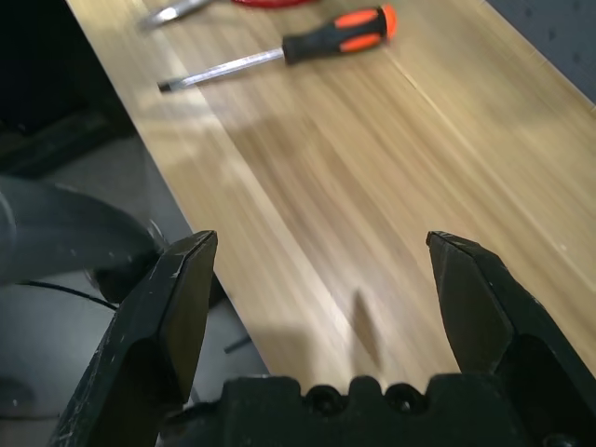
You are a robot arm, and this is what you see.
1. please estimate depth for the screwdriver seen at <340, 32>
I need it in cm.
approximately 27 centimeters
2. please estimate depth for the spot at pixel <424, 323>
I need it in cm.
approximately 21 centimeters
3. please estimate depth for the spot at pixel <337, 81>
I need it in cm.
approximately 27 centimeters
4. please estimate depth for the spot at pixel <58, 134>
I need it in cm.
approximately 87 centimeters
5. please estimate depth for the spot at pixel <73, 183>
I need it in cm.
approximately 89 centimeters
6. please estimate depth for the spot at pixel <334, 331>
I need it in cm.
approximately 21 centimeters
